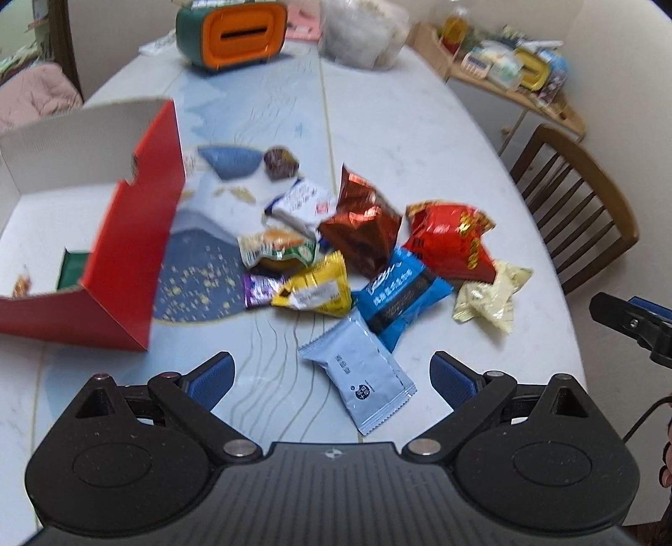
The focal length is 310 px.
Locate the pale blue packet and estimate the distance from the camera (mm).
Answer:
(357, 378), 225 mm

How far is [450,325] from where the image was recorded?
0.932 feet

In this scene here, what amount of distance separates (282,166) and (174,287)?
173mm

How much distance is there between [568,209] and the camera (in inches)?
29.97

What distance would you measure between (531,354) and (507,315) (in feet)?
0.23

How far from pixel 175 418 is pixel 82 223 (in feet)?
1.05

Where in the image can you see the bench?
(420, 137)

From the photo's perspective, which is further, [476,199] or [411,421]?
[476,199]

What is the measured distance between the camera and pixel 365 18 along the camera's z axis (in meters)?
0.48

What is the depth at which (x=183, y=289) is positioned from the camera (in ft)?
0.83

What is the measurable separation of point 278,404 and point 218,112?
16.20 inches

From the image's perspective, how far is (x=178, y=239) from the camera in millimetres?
279

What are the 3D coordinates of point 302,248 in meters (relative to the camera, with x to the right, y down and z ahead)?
(-0.025, -0.026, 0.261)

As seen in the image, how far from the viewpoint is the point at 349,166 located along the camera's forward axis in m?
0.38

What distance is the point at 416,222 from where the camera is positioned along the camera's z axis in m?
0.31

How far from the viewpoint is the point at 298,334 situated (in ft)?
0.83

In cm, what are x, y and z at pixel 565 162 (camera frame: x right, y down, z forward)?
(70.0, -35.1, 70.1)

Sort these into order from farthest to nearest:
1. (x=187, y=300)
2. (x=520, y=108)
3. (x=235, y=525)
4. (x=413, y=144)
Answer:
(x=520, y=108) → (x=413, y=144) → (x=187, y=300) → (x=235, y=525)

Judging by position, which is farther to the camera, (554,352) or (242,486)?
(554,352)
